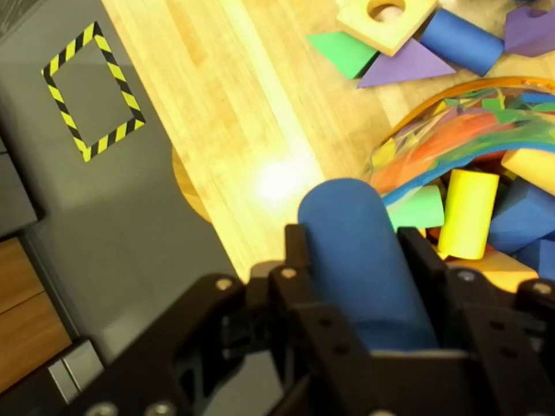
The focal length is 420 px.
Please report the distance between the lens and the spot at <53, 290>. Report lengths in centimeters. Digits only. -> 243.9
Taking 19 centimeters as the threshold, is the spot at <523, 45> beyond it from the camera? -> yes
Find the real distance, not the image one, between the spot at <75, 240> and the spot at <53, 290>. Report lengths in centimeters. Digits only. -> 42.3
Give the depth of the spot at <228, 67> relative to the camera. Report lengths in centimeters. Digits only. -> 57.1
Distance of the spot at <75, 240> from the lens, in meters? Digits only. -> 2.248
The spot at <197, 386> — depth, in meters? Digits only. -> 0.097
